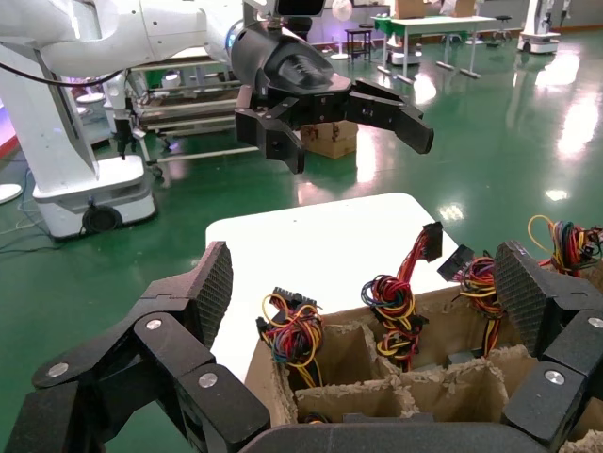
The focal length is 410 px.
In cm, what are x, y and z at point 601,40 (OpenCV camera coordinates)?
(526.4, -327.2, 677.6)

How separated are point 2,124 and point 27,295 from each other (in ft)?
9.470

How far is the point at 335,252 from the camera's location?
97.1 centimetres

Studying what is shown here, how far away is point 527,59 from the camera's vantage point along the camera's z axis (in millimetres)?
5687

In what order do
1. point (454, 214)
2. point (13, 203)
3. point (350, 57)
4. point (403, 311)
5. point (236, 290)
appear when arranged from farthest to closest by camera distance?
point (350, 57) → point (13, 203) → point (454, 214) → point (236, 290) → point (403, 311)

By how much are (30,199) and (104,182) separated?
1.034 m

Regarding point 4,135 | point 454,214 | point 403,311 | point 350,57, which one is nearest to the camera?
point 403,311

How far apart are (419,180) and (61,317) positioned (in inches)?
89.33

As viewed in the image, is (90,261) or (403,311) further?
(90,261)

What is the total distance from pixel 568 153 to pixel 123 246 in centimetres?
328.5

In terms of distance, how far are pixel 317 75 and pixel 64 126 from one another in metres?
2.287

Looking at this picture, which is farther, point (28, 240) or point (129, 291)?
point (28, 240)

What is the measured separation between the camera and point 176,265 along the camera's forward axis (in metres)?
2.259

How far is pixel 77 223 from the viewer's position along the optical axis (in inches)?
97.08

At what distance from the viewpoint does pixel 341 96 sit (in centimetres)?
36.1

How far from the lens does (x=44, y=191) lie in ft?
7.785

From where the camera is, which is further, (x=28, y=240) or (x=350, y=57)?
(x=350, y=57)

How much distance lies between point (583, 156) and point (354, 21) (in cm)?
485.6

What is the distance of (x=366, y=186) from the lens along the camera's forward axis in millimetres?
2853

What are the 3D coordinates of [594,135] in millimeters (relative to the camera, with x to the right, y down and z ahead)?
(2537, -788, 3341)

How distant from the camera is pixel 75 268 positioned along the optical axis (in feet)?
7.576

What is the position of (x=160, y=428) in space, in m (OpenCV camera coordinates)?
(-0.489, 0.708, 1.466)

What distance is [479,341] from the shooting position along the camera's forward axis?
0.463 meters
